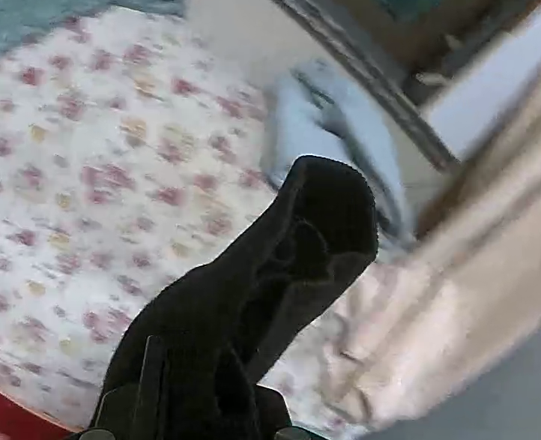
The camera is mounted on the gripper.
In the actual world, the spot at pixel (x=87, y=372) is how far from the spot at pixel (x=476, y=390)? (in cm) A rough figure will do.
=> ~80 cm
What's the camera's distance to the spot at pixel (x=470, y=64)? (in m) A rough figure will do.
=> ~0.86 m
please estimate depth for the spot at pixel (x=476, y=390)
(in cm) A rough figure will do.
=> ~90 cm
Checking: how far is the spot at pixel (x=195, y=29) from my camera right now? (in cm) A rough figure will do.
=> ~66 cm
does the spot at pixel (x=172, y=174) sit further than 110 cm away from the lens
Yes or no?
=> No
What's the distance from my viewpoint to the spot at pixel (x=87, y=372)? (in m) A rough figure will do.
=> ~0.65 m
